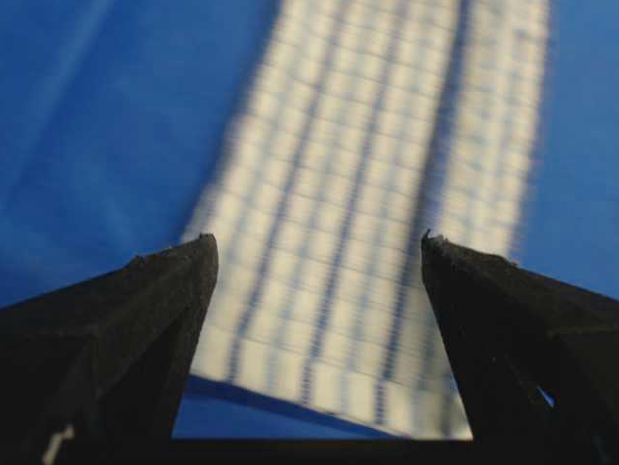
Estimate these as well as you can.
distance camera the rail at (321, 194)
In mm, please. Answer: I can't tell, because I don't see any rail.
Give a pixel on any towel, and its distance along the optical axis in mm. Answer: (369, 222), 261 mm
